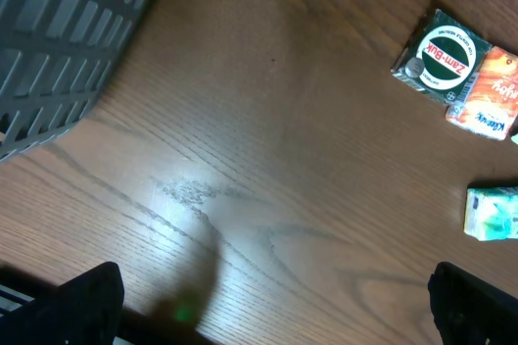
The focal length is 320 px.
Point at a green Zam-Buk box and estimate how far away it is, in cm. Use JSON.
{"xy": [442, 57], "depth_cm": 28.8}
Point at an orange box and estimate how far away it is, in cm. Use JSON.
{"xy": [507, 75], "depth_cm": 28.7}
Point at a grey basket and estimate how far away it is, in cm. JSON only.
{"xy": [43, 39], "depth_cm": 16.6}
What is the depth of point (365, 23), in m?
0.302
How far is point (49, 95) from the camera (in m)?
0.208
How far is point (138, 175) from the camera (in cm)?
32.7
